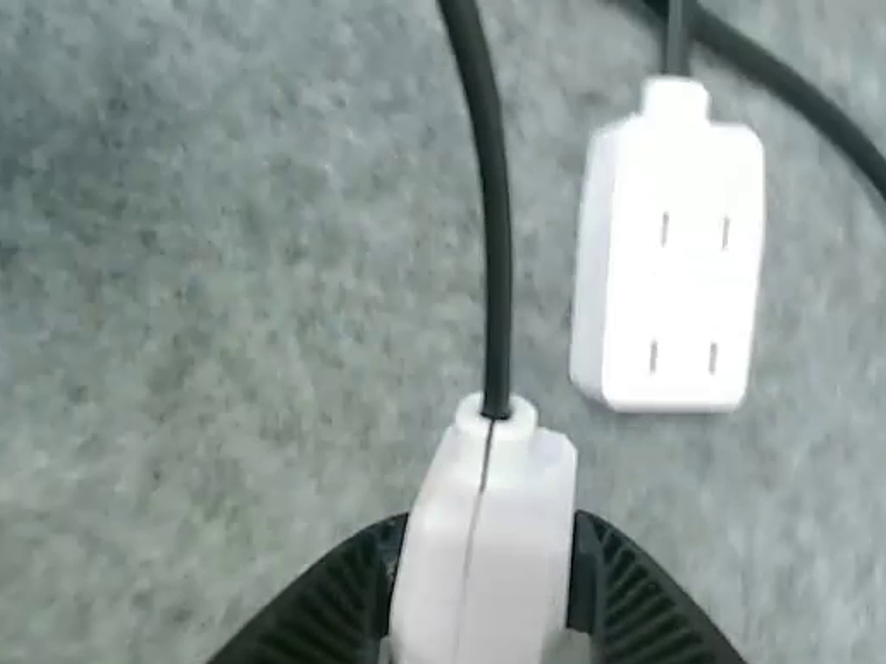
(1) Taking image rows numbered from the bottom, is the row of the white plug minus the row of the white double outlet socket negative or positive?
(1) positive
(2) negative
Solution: (2) negative
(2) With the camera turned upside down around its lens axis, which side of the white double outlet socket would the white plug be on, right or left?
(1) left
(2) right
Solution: (2) right
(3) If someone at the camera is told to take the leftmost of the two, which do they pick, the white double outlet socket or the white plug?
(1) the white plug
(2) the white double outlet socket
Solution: (1) the white plug
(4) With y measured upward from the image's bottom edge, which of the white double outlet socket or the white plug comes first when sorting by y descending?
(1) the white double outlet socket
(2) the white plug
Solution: (1) the white double outlet socket
